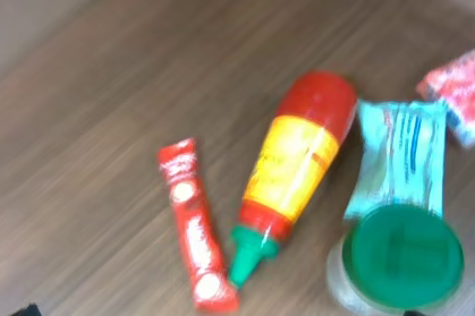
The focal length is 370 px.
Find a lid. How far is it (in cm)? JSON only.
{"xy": [403, 266], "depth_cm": 19.9}
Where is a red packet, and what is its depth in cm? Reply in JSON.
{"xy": [214, 291], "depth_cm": 29.3}
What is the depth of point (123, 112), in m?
0.37
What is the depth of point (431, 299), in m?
0.19
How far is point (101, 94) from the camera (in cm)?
38.3
